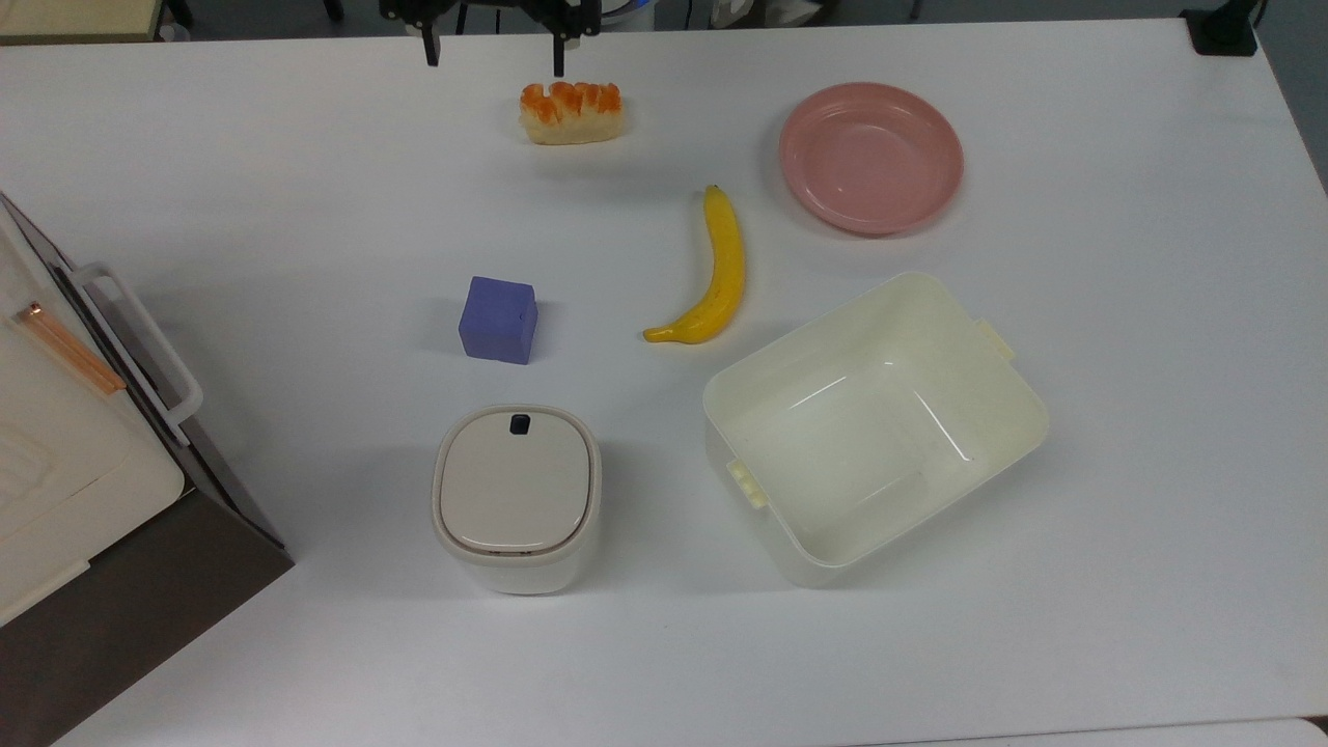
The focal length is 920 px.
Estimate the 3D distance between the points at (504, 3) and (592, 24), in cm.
6.1
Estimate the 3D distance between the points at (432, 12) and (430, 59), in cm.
4.5
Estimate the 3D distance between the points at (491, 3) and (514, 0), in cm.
2.0
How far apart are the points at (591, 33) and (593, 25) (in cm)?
0.7
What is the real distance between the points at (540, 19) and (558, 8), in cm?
2.9
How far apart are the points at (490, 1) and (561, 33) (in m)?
0.053
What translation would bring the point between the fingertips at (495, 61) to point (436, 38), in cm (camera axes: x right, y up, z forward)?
-4.1, 1.2, -1.3
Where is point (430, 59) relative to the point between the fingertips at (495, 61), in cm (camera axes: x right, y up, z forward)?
-4.5, -0.4, -1.6
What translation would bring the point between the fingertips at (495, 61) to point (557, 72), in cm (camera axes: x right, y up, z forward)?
4.7, -1.0, -0.6
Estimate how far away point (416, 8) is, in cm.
63.5
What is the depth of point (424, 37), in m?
0.657
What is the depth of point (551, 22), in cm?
64.2
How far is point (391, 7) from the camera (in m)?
0.631
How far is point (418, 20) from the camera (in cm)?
64.1
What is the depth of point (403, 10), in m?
0.641
